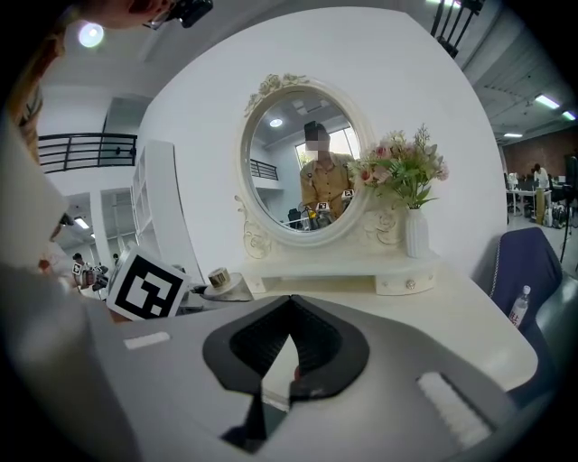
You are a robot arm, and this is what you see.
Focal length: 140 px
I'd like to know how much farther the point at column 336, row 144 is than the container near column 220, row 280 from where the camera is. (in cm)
21.9cm
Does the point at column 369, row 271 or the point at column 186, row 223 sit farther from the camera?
The point at column 186, row 223
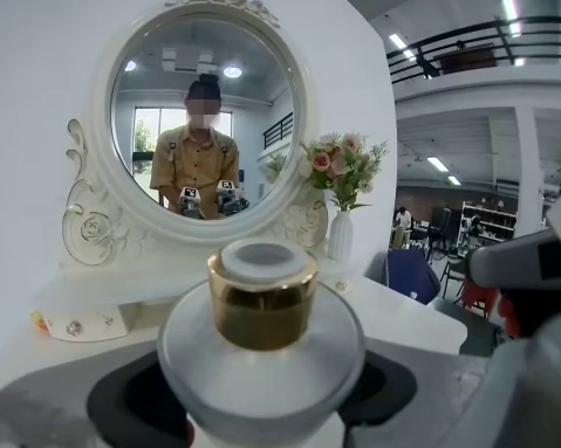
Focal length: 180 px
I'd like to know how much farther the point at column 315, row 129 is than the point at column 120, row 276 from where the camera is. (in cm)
20.3cm
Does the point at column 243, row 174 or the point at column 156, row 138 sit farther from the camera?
The point at column 243, row 174
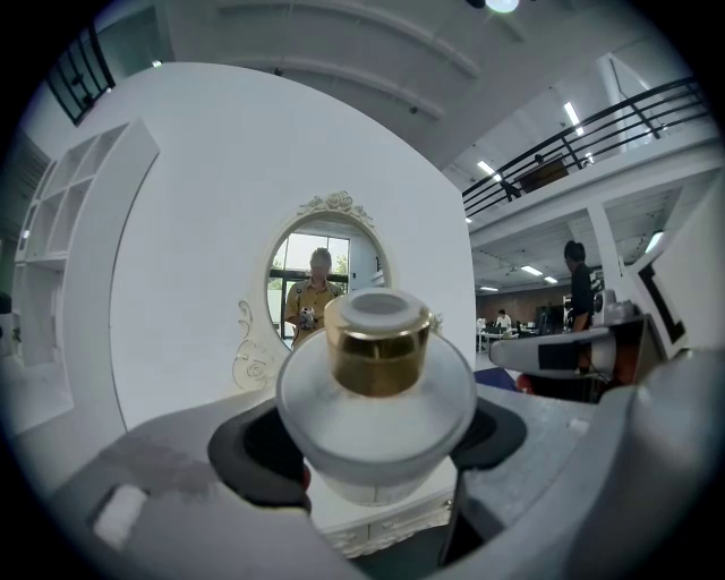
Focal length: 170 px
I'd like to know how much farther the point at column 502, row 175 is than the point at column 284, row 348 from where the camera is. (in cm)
186.5cm
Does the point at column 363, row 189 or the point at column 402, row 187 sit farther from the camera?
The point at column 402, row 187
